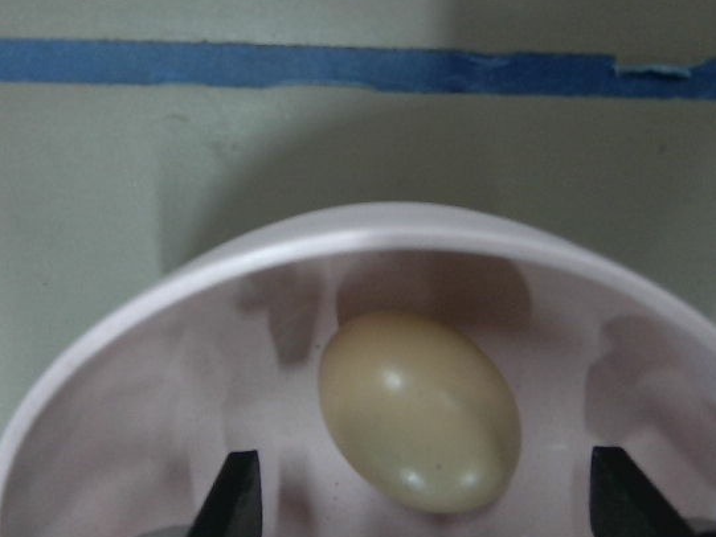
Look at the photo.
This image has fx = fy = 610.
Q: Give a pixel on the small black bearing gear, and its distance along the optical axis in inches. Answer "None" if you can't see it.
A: None
Q: Please tell me the depth of the egg as seen from the camera. Answer "None" if you can't see it.
A: 5 inches
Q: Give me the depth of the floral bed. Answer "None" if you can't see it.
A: None
Q: How far from the camera would you say the point at (152, 449) is?
A: 6 inches
